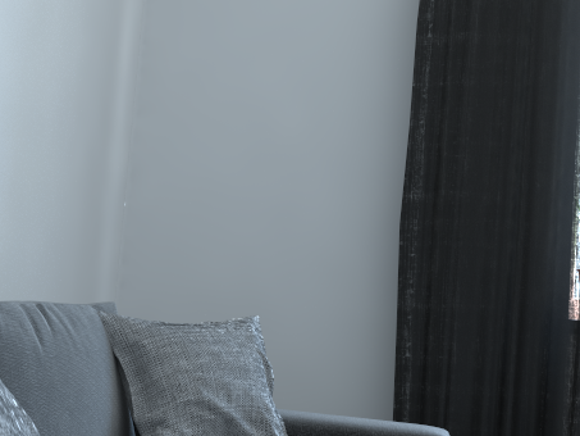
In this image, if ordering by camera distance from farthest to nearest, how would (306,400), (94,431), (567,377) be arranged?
(306,400) > (567,377) > (94,431)

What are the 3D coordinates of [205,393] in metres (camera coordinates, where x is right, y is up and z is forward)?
(-0.18, -0.38, 2.46)

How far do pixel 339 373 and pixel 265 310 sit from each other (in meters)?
0.33

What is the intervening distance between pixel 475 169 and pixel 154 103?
46.0 inches

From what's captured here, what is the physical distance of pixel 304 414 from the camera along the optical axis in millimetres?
2737

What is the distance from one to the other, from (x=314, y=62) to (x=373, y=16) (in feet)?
0.86

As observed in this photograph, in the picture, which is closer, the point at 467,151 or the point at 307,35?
the point at 467,151

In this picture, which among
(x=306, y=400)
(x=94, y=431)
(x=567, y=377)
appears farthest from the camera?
(x=306, y=400)

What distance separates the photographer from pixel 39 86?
3.05 metres

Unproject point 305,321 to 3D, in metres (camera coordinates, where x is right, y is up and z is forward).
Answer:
(0.05, -0.35, 3.95)

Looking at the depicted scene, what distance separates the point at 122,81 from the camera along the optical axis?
3.89 m

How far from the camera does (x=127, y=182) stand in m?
4.06

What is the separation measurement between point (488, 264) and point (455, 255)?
4.5 inches

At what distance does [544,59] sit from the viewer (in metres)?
3.80

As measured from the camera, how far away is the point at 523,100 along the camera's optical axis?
149 inches

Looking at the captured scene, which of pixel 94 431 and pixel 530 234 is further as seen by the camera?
pixel 530 234

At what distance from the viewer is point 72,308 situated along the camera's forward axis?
2.35 meters

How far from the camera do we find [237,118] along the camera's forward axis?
4.03 metres

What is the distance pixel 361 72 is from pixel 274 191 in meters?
0.52

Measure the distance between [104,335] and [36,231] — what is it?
2.53ft

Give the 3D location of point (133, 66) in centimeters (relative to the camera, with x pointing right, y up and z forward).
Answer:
(-56, 55, 403)

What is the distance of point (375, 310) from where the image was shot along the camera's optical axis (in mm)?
3930
